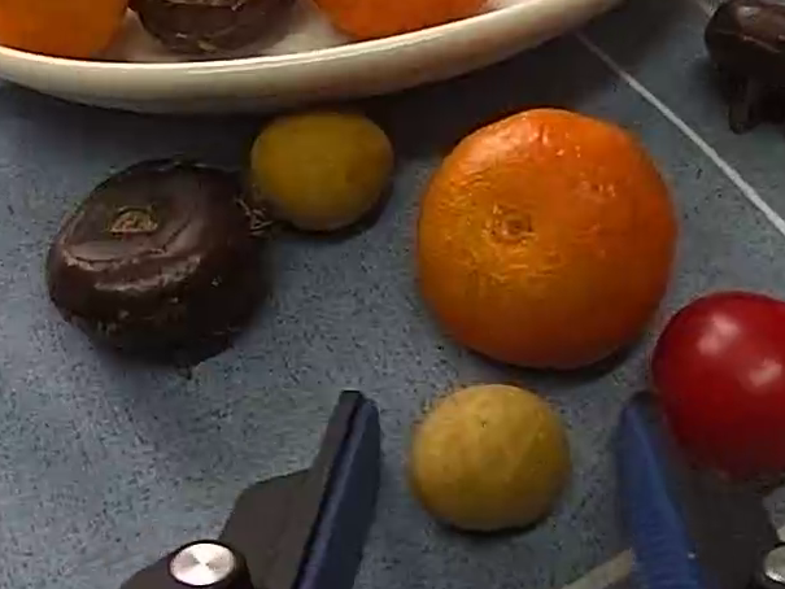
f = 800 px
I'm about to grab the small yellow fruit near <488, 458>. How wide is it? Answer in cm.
2.4 cm

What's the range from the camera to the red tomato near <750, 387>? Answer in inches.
4.4 in

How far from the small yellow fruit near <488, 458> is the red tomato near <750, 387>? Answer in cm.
4.0 cm

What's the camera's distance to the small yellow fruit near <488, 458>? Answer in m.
0.111 m

